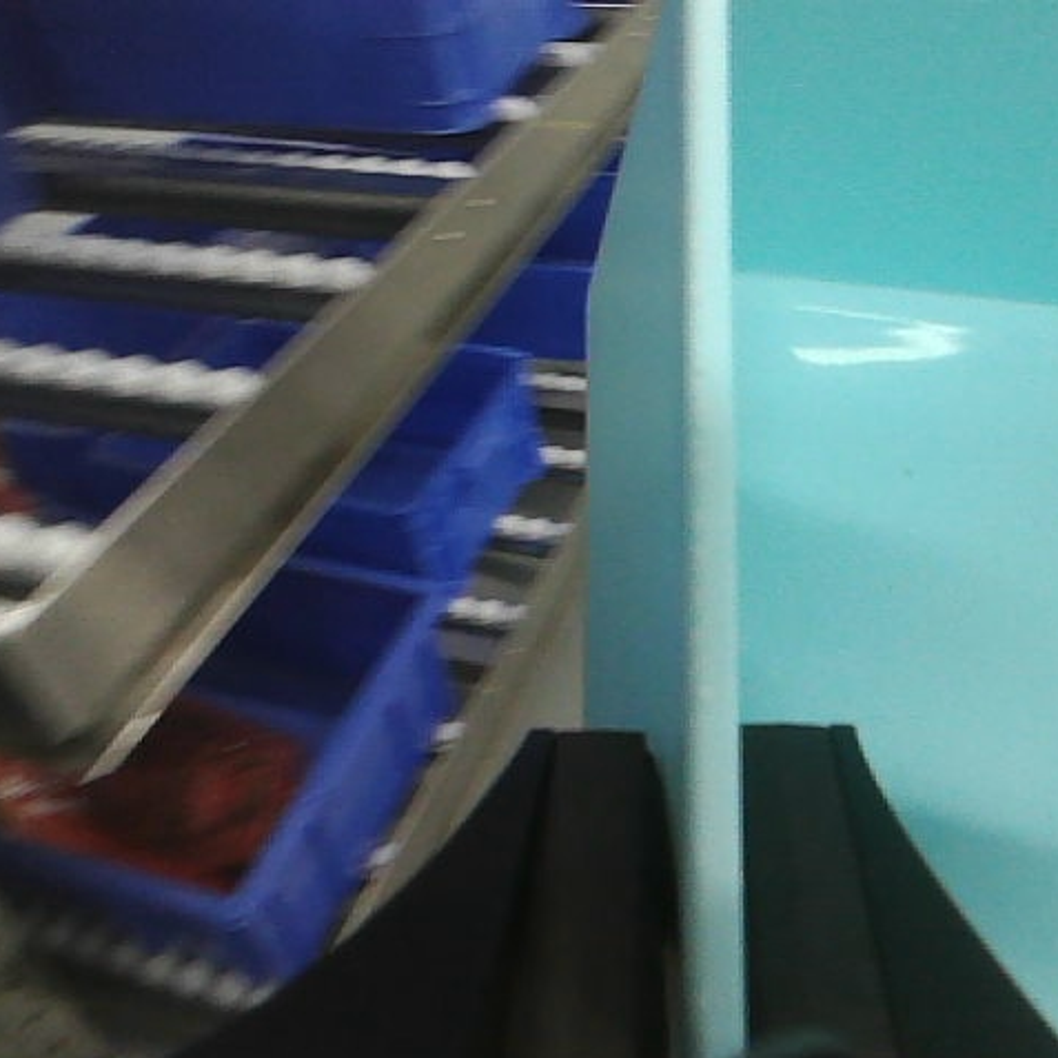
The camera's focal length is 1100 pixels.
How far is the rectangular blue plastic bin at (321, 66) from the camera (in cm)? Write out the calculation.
True size ≈ 33.2 cm
Opposite edges: (52, 66), (524, 66)
Size in pixels = 524 − 52 = 472 px
Distance from the camera = focal length × true size ÷ size in pixels = 1100 × 33.2 ÷ 472 = 77.4 cm
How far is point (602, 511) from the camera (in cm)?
20.1
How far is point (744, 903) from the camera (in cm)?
8.3
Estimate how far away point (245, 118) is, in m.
0.765
